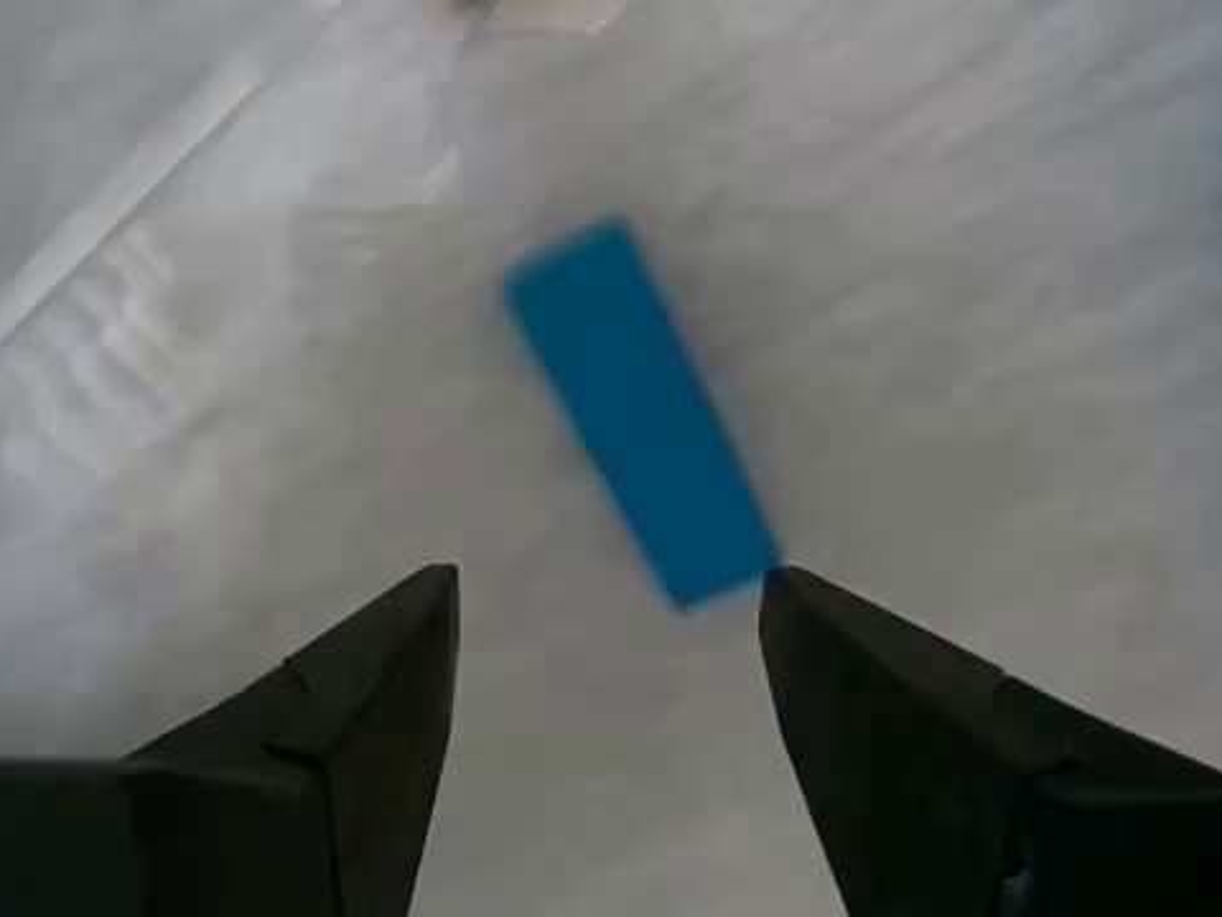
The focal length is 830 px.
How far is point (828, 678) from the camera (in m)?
0.086
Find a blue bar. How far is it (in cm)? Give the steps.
Pixel: (637, 416)
Endpoints: (585, 448), (704, 388)
Size in pixels = sqrt((704 - 585)**2 + (448 - 388)**2) = 133 px
Actual size ~ 2.4 cm
Distance = focal length * actual size / size in pixels = 830 * 2.4 / 133 = 15.0 cm
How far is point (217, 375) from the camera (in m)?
0.164
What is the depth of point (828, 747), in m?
0.086
